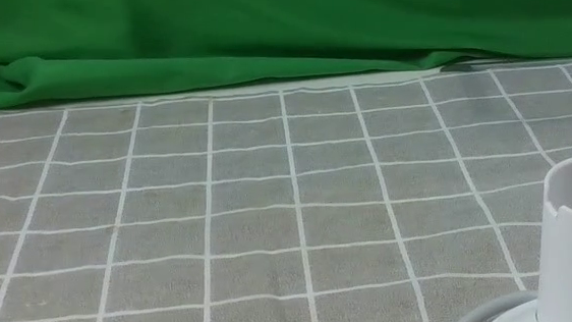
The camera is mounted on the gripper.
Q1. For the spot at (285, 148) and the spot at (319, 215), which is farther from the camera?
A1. the spot at (285, 148)

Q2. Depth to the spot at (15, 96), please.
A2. 65.4 cm

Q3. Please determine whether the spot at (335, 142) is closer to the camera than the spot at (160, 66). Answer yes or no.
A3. yes

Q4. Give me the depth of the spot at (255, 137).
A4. 57.3 cm

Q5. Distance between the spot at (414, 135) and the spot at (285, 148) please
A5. 7.9 cm

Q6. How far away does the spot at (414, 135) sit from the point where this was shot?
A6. 55.5 cm

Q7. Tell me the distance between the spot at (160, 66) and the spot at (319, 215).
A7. 23.2 cm

